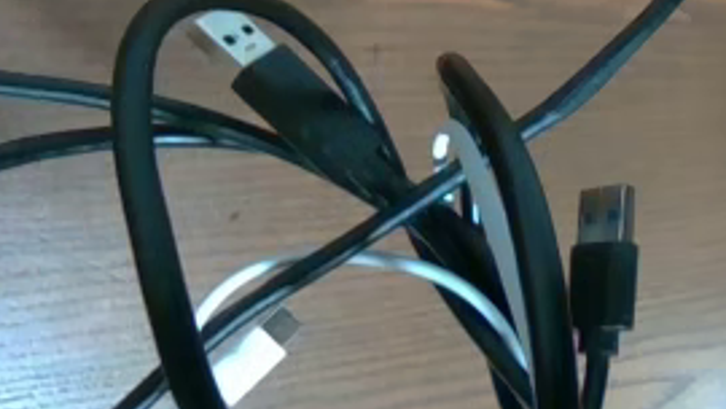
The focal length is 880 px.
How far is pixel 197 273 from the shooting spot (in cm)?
29.5

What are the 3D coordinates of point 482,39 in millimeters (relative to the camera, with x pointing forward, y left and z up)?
(331, -46, 62)

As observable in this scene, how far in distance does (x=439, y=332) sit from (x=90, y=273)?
130 millimetres

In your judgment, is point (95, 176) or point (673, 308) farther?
point (673, 308)

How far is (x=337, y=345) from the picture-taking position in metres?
0.323

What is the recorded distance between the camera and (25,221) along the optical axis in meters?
0.268

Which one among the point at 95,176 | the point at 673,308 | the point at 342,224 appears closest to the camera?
the point at 95,176

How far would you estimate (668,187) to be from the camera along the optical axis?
1.299 ft

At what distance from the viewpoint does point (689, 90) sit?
392 millimetres

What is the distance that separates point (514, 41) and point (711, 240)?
0.164 meters

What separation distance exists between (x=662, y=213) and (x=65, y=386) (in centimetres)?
25.9

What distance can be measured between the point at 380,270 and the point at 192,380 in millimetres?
225

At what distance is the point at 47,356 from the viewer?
0.909ft

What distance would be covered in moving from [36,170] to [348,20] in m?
0.106

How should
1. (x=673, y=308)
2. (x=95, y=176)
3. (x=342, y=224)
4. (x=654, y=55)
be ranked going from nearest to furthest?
1. (x=95, y=176)
2. (x=342, y=224)
3. (x=654, y=55)
4. (x=673, y=308)

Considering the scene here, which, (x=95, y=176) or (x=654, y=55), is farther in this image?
(x=654, y=55)

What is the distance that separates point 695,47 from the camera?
1.275 feet

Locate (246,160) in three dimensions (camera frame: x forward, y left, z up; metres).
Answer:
(0.295, 0.035, 0.014)

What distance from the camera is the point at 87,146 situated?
0.836ft

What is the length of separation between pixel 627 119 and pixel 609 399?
0.134m

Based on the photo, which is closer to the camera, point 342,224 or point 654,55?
point 342,224

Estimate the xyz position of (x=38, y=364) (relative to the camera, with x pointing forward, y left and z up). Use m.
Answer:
(0.276, 0.091, -0.047)

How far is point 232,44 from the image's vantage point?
0.574 ft
